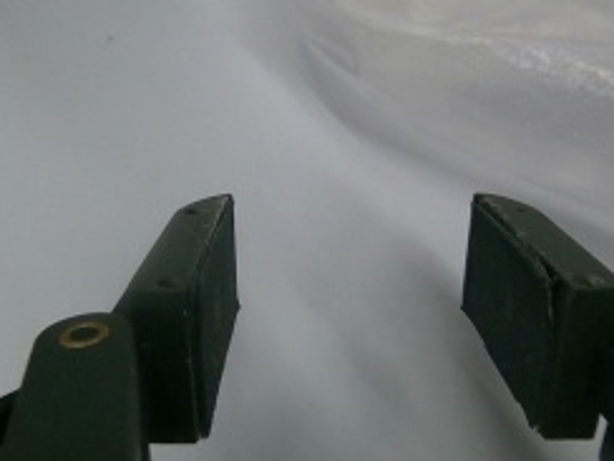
The surface at (532, 265) is how far from the camera?
a) 7.4 cm
b) 15.9 cm
c) 1.6 cm
d) 3.5 cm
-> a
For the log: distance between the surface at (303, 343) and the surface at (590, 442)?
a) 6.3 cm
b) 9.6 cm
c) 14.8 cm
d) 22.8 cm
-> a
How much distance separates the camera from the surface at (205, 379)?
a) 4.0 cm
b) 13.4 cm
c) 7.4 cm
d) 2.2 cm
-> c
Need depth of the surface at (303, 343) from the camera.
a) 12.9 cm
b) 9.0 cm
c) 18.5 cm
-> a
Is the distance from the camera to the surface at (491, 11) smaller than the distance from the camera to the surface at (590, 442)?
a) Yes
b) No
-> b
how far between the surface at (205, 379) and the surface at (300, 424)
a) 5.5 cm
b) 2.6 cm
-> a
Is the surface at (318, 419) in excess of 9 cm from the lens?
a) Yes
b) No
-> a
Tell me how far into the scene the surface at (300, 424) sits, measured from the camera.
a) 12.2 cm
b) 23.5 cm
c) 6.3 cm
-> a
